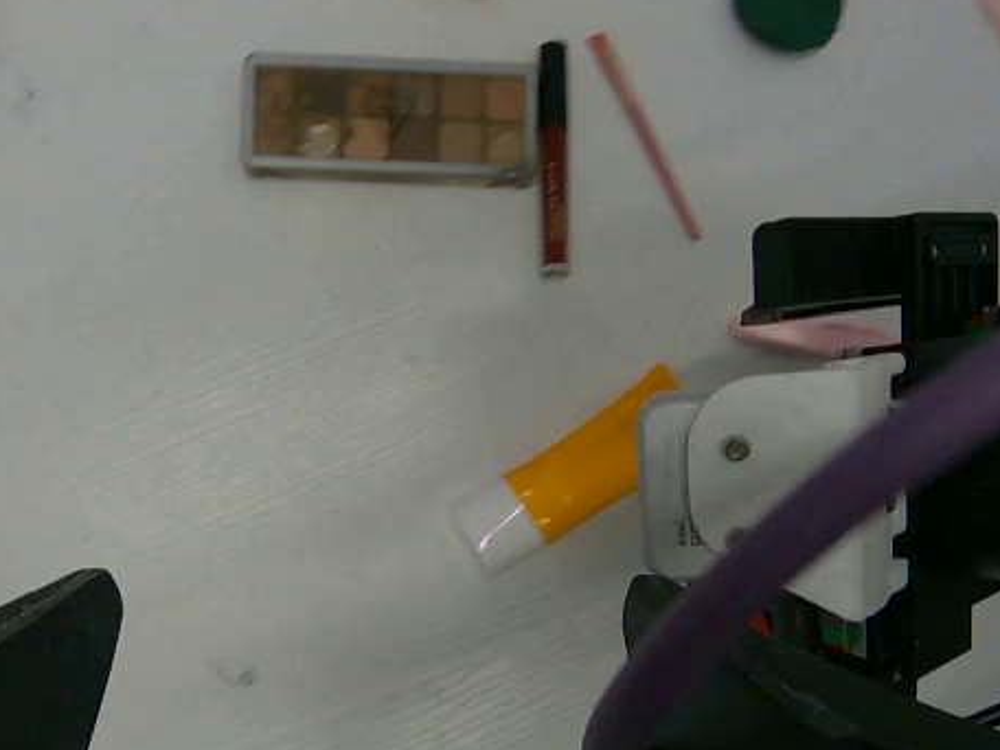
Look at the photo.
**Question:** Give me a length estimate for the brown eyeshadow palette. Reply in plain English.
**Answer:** The true length of the brown eyeshadow palette, not its pixel size, is 126 mm.

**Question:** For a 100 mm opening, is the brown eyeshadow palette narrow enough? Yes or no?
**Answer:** yes

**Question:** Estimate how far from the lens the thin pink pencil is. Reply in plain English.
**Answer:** The estimated depth of the thin pink pencil from the camera is 387 mm.

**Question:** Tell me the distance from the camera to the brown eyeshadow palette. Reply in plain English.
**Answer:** The camera sees the brown eyeshadow palette at a depth of 376 mm.

